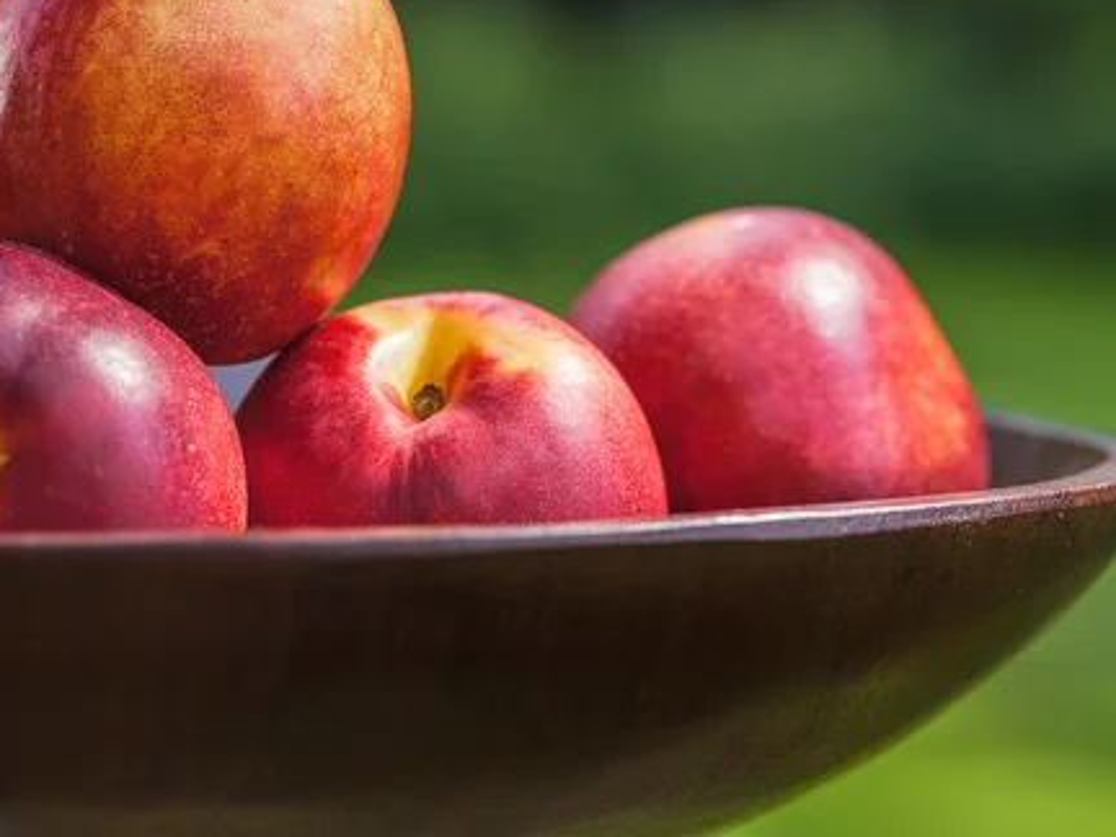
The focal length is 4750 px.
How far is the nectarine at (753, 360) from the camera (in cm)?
70.6
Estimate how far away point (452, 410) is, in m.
0.651
